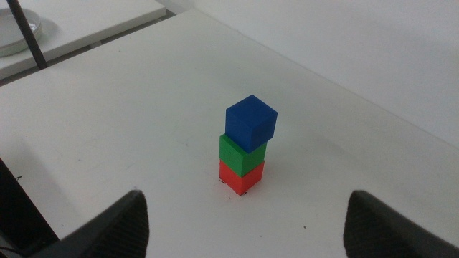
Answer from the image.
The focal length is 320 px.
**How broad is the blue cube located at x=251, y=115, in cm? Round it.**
7 centimetres

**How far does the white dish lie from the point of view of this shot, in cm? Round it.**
72 centimetres

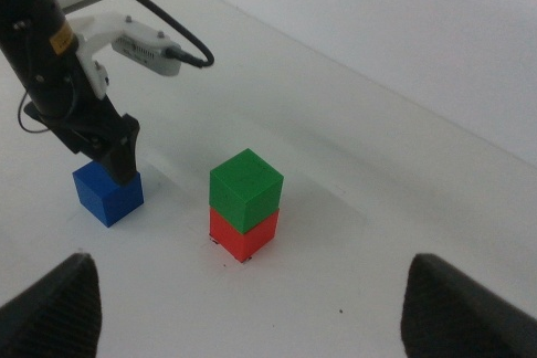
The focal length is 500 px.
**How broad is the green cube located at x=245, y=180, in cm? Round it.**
7 centimetres

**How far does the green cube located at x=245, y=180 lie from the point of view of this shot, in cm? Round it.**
46 centimetres

